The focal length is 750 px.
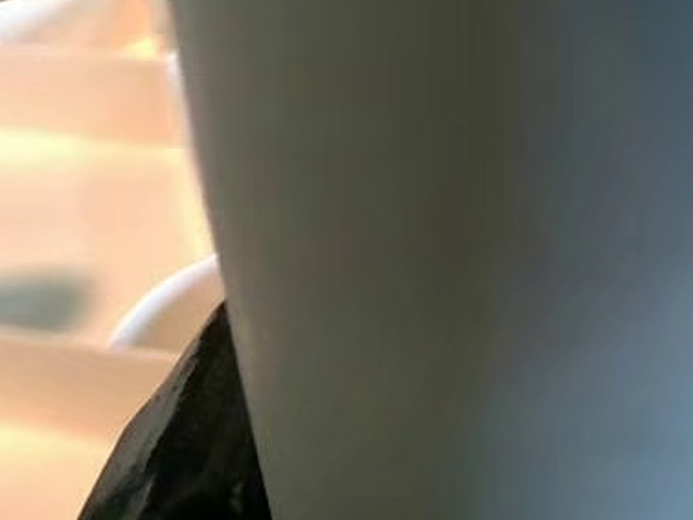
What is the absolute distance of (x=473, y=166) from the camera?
0.046m

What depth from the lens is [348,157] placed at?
0.049 m

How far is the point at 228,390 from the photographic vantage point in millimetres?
68

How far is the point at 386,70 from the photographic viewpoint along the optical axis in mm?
45

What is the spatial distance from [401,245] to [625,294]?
1.6 centimetres

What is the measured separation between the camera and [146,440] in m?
0.066

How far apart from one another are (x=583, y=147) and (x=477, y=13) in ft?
0.035

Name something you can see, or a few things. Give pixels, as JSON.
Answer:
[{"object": "white cylindrical table leg", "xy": [548, 190]}]

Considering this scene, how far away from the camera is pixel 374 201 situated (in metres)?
0.050

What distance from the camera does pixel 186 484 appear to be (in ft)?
0.204

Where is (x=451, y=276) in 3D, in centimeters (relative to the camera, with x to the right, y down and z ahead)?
(0.7, 0.1, 5.1)

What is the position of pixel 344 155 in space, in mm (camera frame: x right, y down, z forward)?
(0, -7, 49)

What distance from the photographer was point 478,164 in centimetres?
4.6
